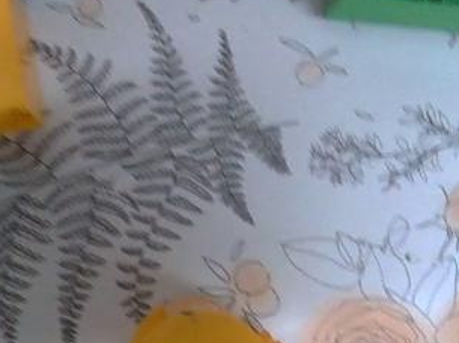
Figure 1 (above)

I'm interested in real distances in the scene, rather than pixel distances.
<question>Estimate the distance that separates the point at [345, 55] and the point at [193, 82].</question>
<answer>0.049 meters</answer>
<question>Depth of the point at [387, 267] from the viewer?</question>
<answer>0.188 meters</answer>
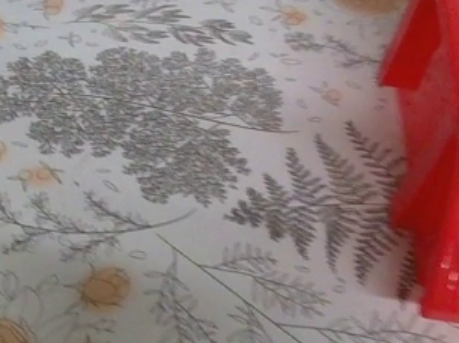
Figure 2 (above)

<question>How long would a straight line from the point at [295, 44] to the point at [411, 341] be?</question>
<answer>0.178 meters</answer>
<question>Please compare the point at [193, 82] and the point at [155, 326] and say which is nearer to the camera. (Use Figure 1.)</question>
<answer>The point at [155, 326]</answer>
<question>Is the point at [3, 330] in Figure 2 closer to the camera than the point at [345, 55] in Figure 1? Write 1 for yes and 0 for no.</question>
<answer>0</answer>
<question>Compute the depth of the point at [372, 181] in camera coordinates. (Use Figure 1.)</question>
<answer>0.191 meters</answer>
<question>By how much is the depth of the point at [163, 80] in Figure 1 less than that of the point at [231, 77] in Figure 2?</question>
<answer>0.142 meters</answer>
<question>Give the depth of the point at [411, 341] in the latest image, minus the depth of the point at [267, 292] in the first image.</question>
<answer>0.065 meters</answer>
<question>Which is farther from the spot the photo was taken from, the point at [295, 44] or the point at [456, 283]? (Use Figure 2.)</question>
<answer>The point at [295, 44]</answer>
